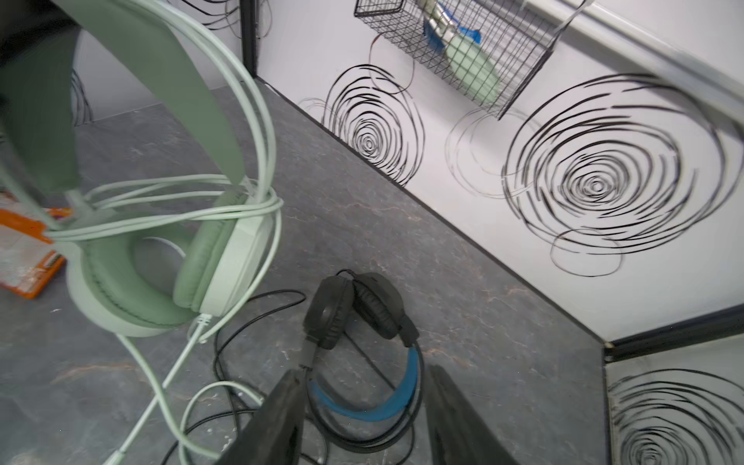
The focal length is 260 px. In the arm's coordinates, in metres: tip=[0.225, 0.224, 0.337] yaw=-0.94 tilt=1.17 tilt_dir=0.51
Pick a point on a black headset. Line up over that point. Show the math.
Black headset: at (334, 314)
Where the gripper would land: (290, 437)
Offset right in the image ≈ 0.030 m
Offset up in the image ≈ 0.121 m
Image right, in the arm's axes = (cos(yaw), sin(yaw)) = (cos(-0.94), sin(-0.94)) = (0.590, -0.808)
Image up, in the arm's axes = (-sin(yaw), cos(yaw)) = (0.808, 0.590)
Move = offset right × image right + offset up × image up = 0.030 × (0.590, -0.808) + 0.121 × (0.808, 0.590) = (0.115, 0.047) m
Goal = tip + move = (0.225, 0.224) + (0.115, 0.047) = (0.340, 0.271) m
Length of the move = √(0.115² + 0.047²) = 0.124 m
Lined up before moving (within 0.02 m)? 0.124 ≥ 0.02, so no
